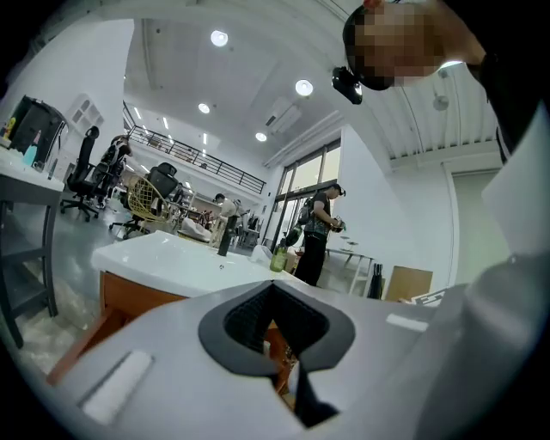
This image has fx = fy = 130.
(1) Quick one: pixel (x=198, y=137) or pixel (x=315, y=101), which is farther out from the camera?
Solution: pixel (x=198, y=137)
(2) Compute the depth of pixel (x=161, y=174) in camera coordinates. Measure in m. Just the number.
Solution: 1.35
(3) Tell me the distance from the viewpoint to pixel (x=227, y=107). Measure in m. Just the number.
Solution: 4.50
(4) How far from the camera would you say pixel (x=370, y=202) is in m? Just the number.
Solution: 2.11
